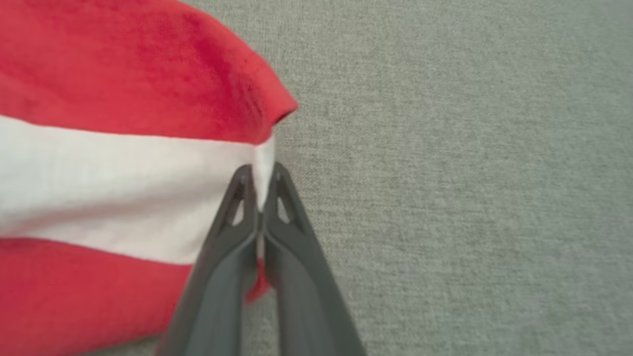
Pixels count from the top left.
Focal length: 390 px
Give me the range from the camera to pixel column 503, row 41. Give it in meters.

approx. 0.198 m

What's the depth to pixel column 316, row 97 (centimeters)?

approx. 15.2 cm

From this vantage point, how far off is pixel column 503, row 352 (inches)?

approx. 4.8 in

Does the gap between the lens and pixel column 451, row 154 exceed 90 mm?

yes

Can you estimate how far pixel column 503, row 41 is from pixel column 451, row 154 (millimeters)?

approx. 83 mm

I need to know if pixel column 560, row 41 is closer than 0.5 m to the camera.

yes

